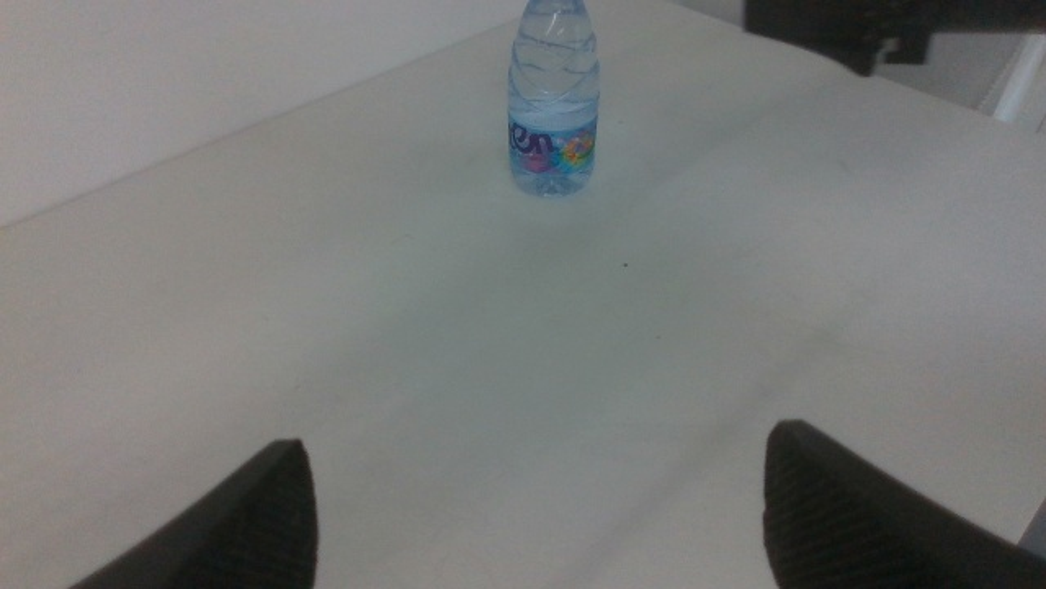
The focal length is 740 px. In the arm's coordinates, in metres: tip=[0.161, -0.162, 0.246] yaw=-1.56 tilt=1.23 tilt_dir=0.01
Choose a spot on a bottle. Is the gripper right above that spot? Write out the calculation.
Bottle: pixel (554, 102)
Where the gripper would land: below the image
Offset right in the image ~ 0.020 m
Offset up in the image ~ 0.395 m
Image right, in the arm's axes = (cos(yaw), sin(yaw)) = (cos(-1.56), sin(-1.56)) = (0.011, -1.000)
Image up, in the arm's axes = (-sin(yaw), cos(yaw)) = (1.000, 0.011)
Move = offset right * image right + offset up * image up = 0.020 * (0.011, -1.000) + 0.395 * (1.000, 0.011) = (0.395, -0.016) m
Goal = tip + move = (0.161, -0.162) + (0.395, -0.016) = (0.556, -0.178) m
Distance to move = sqrt(0.395**2 + (-0.016)**2) = 0.395 m
Lined up (within 0.02 m)? 0.395 >= 0.02, so no
